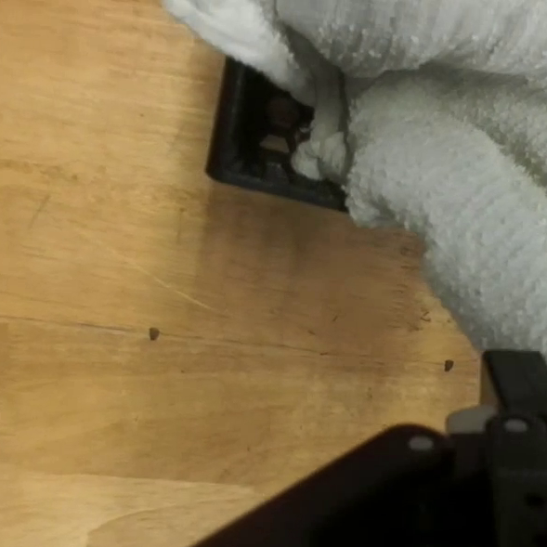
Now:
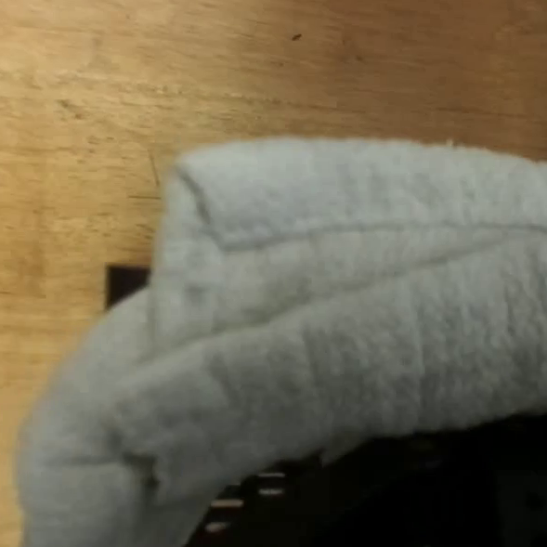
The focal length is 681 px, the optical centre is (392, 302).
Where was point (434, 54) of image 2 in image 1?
out of view
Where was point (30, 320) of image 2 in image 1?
[151, 25]
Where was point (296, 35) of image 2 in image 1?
out of view
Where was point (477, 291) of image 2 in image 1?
out of view
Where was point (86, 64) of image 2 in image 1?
out of view
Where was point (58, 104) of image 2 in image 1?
out of view
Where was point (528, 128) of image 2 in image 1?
out of view
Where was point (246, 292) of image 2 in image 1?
out of view
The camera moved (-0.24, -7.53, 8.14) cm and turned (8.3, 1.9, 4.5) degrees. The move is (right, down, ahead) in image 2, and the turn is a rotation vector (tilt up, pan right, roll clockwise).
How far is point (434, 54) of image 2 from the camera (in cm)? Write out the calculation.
Match in image 1: out of view, so can't triangulate
Estimated depth ≈ 25.2 cm
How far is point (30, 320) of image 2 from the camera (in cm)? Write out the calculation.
Match in image 1: (151, 25)
Lens distortion: small
Without the rotation = (151, 25) rotated by (-8.3, -1.9, -4.5) degrees = (120, 151)
Shift in y = 151 − 320 = -169 px
Pixels from centre = 151 − 302 = -151 px
Depth = (focal length × move down − pixels from centre × move ahead) / shift = (681 × (-7.53) − (-151) × 8.14) / (-169) = (-5127.93 − (-1229.14)) / (-169) = -3898.79 / (-169) = 23.1 cm
